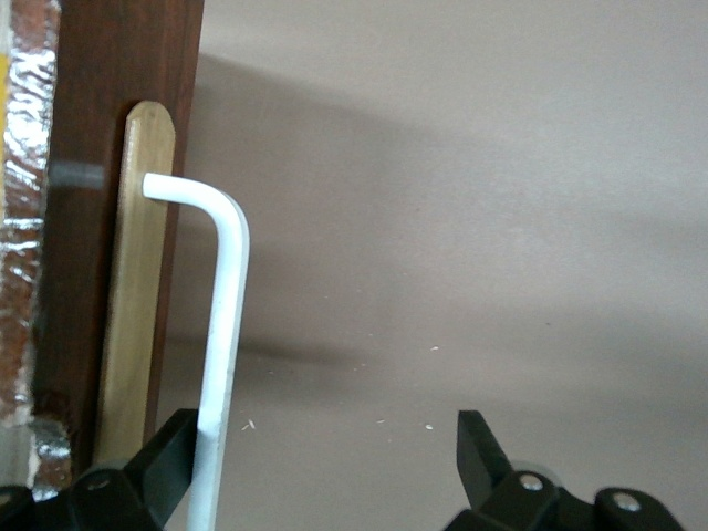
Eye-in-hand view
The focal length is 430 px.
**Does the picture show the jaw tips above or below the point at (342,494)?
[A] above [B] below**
A

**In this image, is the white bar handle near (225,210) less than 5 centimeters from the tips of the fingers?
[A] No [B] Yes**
A

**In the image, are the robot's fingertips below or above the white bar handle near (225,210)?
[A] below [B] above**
A

